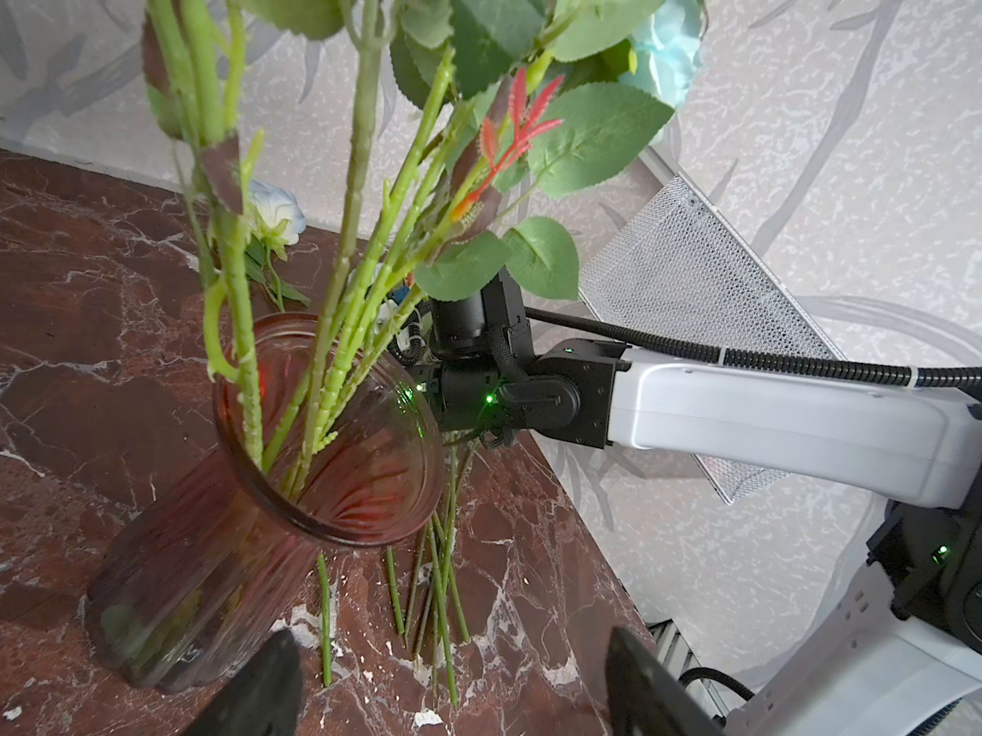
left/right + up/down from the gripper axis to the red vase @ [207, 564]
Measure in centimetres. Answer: Left: 10.8 cm, down: 6.3 cm
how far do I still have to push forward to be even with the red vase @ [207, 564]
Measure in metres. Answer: Approx. 0.083 m
